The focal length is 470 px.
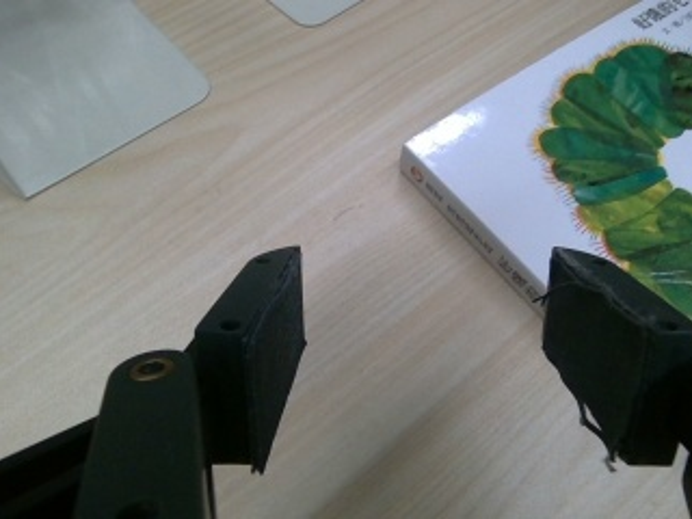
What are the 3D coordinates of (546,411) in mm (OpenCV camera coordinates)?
(63, 48, 142)

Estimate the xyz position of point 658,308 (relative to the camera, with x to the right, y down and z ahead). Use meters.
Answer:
(0.050, 0.008, 0.071)

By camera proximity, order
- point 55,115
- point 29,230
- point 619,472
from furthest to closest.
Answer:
1. point 55,115
2. point 29,230
3. point 619,472

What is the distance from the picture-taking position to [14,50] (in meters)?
0.22

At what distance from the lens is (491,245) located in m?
0.16

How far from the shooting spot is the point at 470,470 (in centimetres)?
13.6

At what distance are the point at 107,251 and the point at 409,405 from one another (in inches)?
4.66

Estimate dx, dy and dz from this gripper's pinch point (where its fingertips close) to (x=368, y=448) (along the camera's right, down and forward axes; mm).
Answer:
(-13, 49, 29)

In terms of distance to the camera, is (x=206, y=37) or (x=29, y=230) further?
(x=206, y=37)

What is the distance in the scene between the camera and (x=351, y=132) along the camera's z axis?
19.3 cm

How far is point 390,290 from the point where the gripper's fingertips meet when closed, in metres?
0.05

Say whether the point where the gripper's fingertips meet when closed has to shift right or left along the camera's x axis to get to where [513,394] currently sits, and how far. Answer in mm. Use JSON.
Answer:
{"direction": "right", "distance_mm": 34}

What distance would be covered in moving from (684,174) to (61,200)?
0.752ft

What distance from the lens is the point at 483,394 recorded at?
14.6cm

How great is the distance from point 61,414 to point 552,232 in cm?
16.5

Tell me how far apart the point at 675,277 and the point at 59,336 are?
0.20m

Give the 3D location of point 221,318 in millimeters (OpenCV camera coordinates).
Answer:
(-19, 9, 76)

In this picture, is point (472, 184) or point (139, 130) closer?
point (472, 184)

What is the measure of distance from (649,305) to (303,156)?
14.2 centimetres

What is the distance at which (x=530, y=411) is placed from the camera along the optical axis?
5.61 inches

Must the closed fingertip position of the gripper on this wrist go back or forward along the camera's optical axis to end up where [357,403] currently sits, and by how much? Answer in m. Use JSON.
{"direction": "forward", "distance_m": 0.034}

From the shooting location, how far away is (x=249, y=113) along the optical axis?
0.20 m

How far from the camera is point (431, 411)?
144 millimetres

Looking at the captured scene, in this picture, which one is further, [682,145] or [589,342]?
[682,145]

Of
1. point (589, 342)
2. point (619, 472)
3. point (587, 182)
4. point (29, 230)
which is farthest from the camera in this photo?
point (29, 230)

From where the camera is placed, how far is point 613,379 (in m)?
0.07

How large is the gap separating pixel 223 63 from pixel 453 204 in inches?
4.86
